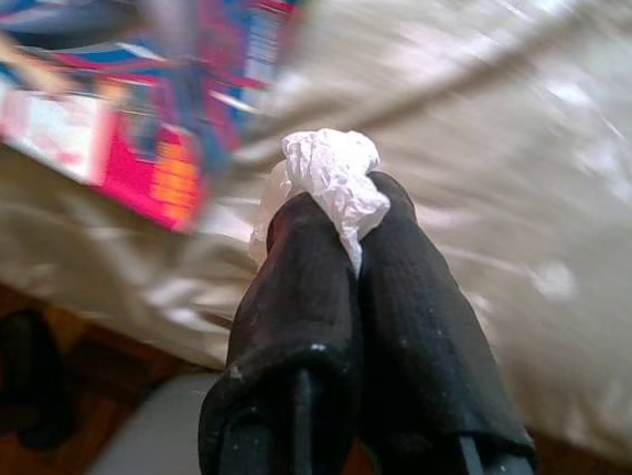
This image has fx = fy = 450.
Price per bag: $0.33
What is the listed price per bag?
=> The listed price is $0.33 per bag.
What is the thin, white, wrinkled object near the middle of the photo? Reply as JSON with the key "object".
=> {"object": "crumpled wad of tissue or thin plastic"}
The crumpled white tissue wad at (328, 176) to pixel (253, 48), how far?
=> Looks like 19.5 centimetres.
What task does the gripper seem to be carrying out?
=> Picking up crumpled trash
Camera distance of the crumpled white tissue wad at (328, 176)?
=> Close to 7.2 centimetres.
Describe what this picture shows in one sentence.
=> A black two-fingered gripper holds a crumpled white wad above a shiny, wrinkled pale cover, with a blurry, colorful printed item at the upper left.
